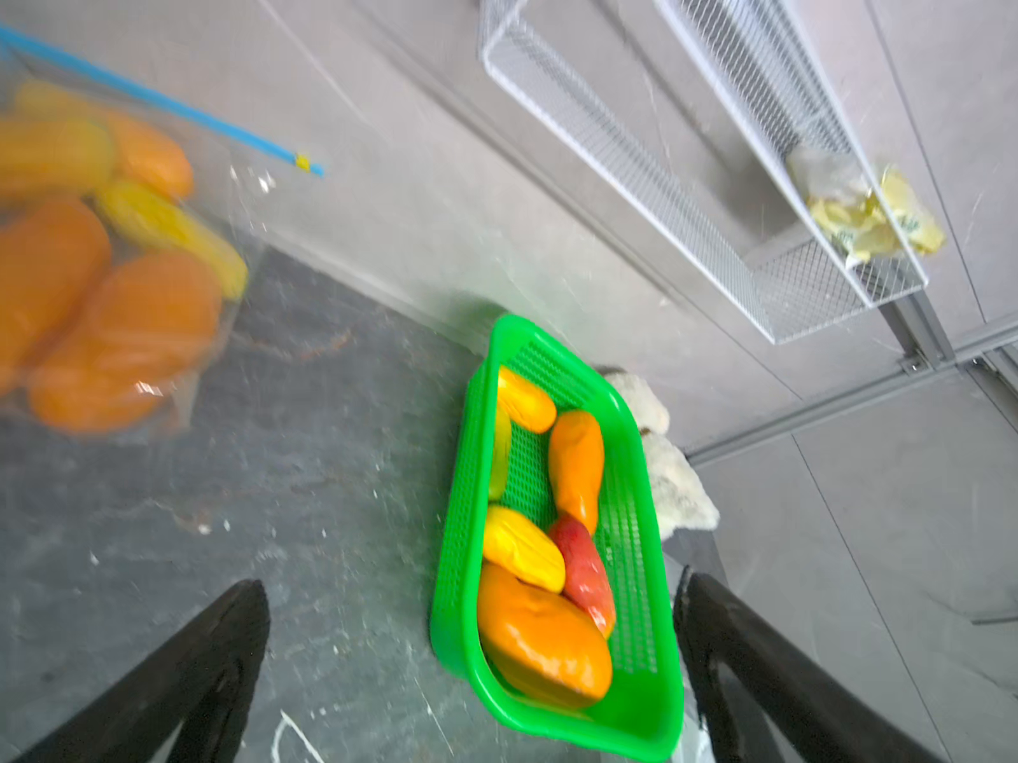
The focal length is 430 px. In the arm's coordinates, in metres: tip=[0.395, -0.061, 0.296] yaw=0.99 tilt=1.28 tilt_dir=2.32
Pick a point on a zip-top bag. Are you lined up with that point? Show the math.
Zip-top bag: pixel (62, 283)
Where the gripper would land if it went straight down: (190, 708)
Offset right in the image ≈ -0.153 m
Offset up in the image ≈ 0.169 m
Image right, in the arm's axes = (cos(yaw), sin(yaw)) = (cos(0.99), sin(0.99)) = (0.549, 0.836)
Image up, in the arm's axes = (-sin(yaw), cos(yaw)) = (-0.836, 0.549)
Move = offset right * image right + offset up * image up = -0.153 * (0.549, 0.836) + 0.169 * (-0.836, 0.549) = (-0.225, -0.035) m
New position = tip + move = (0.395, -0.061) + (-0.225, -0.035) = (0.170, -0.096) m
Distance to move = sqrt((-0.225)^2 + (-0.035)^2) = 0.228 m
Lined up (within 0.02 m)? 0.228 >= 0.02, so no
